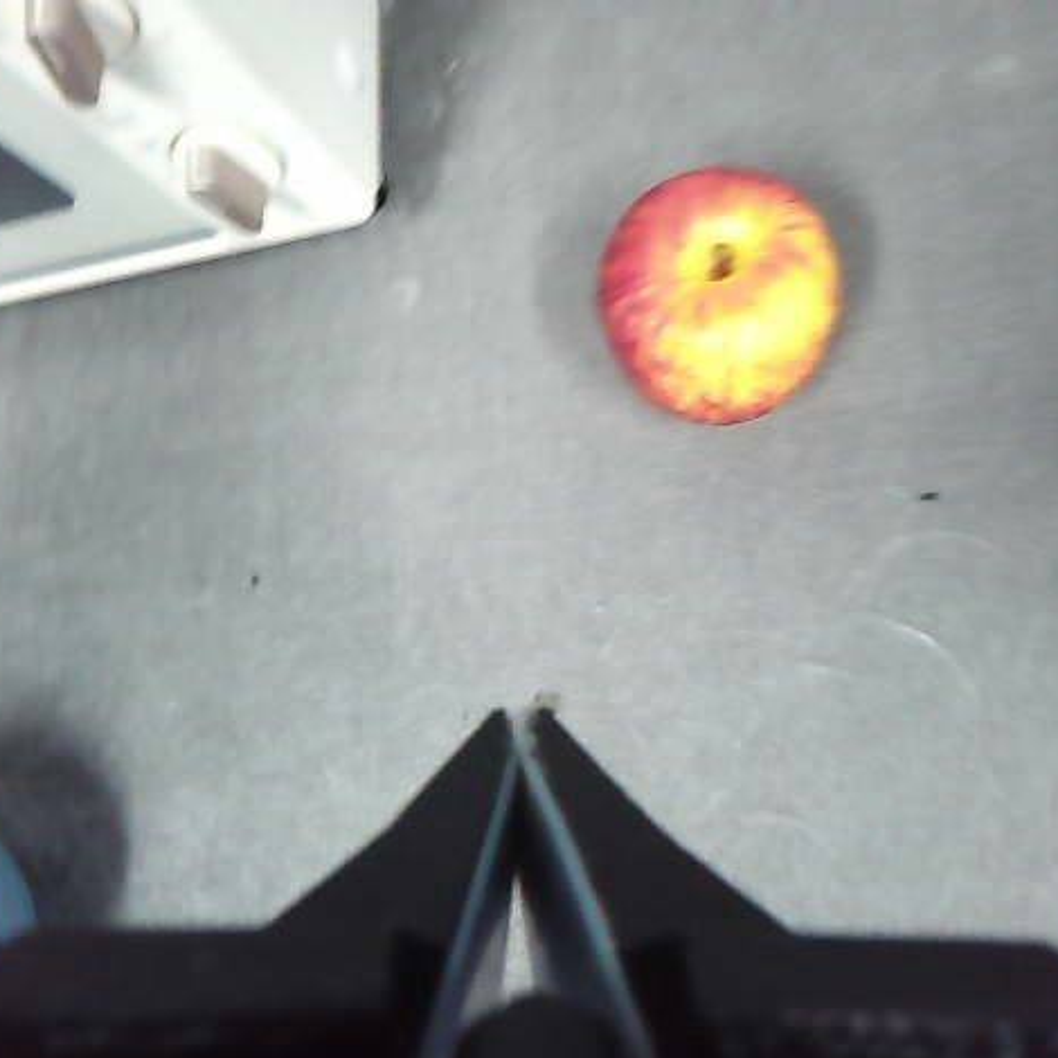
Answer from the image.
Please work out how wide the apple is.
=> 72 millimetres
